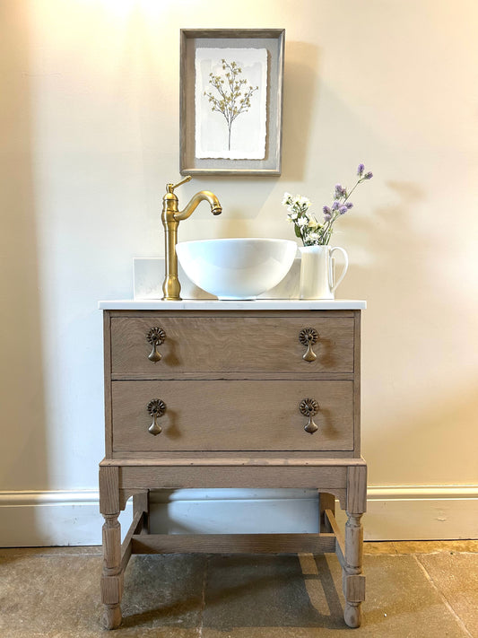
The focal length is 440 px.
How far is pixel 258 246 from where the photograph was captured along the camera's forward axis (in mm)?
1026

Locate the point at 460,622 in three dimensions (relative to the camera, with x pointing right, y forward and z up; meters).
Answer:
(0.53, 1.07, -0.73)

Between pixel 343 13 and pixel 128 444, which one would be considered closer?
pixel 128 444

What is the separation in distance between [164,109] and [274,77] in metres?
0.35

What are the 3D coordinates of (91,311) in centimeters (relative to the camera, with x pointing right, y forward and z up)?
(-47, 141, 2)

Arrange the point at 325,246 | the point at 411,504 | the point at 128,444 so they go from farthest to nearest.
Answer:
the point at 411,504 → the point at 325,246 → the point at 128,444

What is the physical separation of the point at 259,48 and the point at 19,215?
2.94 ft

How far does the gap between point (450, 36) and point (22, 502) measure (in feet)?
6.47

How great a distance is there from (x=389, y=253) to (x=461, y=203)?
0.28 metres

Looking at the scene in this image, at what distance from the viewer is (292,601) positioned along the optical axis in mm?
1146

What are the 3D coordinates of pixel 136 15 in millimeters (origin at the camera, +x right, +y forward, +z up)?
(-308, 1339, 912)

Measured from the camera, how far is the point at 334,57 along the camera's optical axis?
4.47 ft

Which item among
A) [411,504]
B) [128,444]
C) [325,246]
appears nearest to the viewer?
[128,444]

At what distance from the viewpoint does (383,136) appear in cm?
139

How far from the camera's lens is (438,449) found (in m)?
1.45

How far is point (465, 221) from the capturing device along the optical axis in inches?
55.9

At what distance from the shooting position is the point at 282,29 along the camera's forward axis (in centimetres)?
131

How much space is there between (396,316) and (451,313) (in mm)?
179

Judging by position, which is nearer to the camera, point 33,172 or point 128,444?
point 128,444

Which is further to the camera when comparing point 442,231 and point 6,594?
point 442,231

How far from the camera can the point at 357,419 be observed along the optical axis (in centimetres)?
102

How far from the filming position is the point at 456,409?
1.45 m

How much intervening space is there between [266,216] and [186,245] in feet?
1.37
